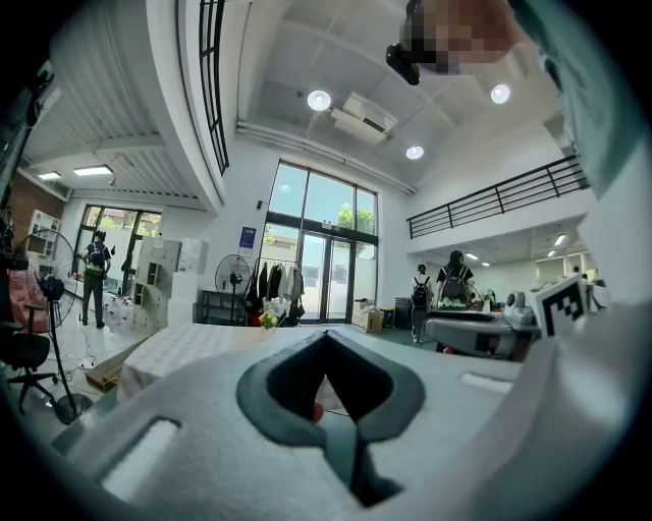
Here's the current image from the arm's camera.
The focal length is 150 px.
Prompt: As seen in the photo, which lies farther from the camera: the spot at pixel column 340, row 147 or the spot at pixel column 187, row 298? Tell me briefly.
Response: Probably the spot at pixel column 340, row 147.

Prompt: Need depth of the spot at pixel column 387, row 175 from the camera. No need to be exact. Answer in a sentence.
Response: The spot at pixel column 387, row 175 sits about 444 cm away.

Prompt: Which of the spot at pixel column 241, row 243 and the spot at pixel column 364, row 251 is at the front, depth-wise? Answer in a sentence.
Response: It's the spot at pixel column 241, row 243.

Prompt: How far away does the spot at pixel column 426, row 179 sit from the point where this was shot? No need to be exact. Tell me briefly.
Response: About 455 cm from the camera.

